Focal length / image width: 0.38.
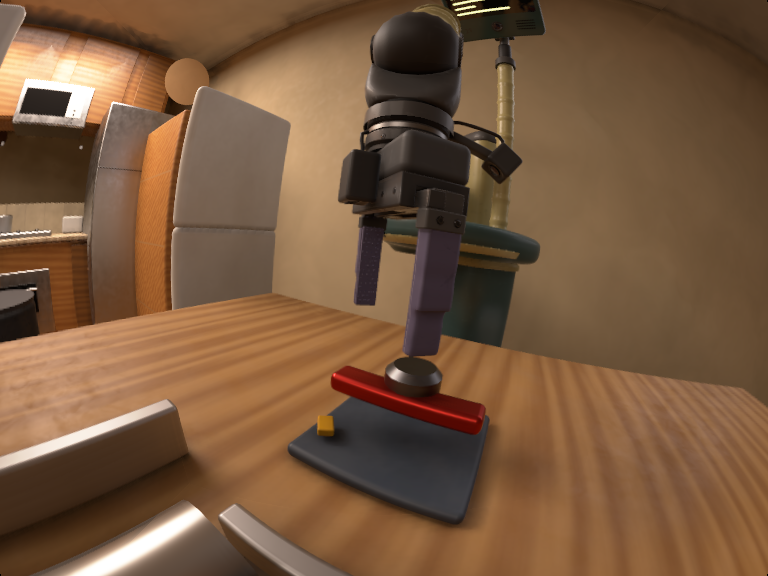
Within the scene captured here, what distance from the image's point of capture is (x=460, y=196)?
0.492 ft

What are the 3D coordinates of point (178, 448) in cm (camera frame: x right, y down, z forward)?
(-16.1, 12.6, 16.1)

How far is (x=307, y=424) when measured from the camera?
253 millimetres

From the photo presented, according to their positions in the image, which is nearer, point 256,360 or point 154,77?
point 256,360

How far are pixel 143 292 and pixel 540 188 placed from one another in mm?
2521

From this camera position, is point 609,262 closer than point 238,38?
Yes

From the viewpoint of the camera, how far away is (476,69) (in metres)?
1.132

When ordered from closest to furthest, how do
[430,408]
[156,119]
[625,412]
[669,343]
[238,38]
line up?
[430,408]
[625,412]
[669,343]
[156,119]
[238,38]

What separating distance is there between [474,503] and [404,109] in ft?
0.945

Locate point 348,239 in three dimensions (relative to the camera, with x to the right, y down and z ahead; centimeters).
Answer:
(-19.3, -26.3, 154.4)

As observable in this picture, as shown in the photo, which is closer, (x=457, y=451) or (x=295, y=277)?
(x=457, y=451)

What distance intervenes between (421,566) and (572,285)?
1287mm

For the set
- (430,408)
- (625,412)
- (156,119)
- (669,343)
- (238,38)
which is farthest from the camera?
(238,38)

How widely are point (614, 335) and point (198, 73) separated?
10.958ft

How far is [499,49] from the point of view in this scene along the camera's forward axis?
56.2cm

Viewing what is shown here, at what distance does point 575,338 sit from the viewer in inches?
43.54

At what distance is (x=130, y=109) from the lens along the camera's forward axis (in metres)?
1.240

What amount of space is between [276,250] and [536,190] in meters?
1.546

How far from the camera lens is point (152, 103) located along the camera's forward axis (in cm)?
161.6

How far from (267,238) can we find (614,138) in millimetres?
1593

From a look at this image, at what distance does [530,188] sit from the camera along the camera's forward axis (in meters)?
1.128

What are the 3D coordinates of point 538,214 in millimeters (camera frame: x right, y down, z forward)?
(686, -326, 1128)

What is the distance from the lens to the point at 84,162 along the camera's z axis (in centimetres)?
173.8
